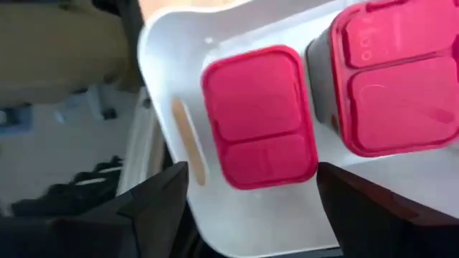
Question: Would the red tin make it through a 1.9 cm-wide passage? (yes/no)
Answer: no

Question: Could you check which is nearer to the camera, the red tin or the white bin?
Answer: the red tin

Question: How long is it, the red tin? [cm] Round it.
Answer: 7 cm

